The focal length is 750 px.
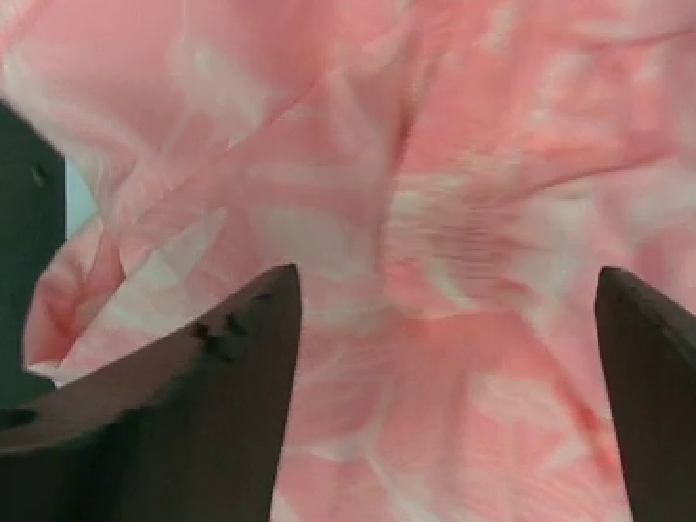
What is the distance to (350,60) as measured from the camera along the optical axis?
0.22 m

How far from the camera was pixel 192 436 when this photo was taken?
96 millimetres

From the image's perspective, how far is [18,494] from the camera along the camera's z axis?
0.06 m

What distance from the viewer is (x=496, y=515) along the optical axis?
0.25 m

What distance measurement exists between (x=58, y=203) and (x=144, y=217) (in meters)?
0.05

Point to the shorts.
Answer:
(465, 217)

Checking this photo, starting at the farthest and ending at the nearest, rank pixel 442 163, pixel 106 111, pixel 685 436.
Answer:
1. pixel 442 163
2. pixel 106 111
3. pixel 685 436

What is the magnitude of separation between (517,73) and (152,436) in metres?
0.18

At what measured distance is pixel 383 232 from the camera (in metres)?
0.24

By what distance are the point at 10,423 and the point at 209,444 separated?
0.084 feet

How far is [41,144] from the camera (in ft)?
0.78

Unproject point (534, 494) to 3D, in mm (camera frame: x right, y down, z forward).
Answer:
(61, 76, 248)

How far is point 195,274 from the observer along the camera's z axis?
0.20 metres

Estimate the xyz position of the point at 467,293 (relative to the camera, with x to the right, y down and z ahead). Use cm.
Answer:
(4.0, 1.0, 24.9)

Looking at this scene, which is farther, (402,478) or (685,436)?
(402,478)

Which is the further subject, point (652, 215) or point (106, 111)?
point (652, 215)

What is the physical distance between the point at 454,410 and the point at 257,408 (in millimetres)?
143

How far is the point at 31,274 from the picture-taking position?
246 millimetres
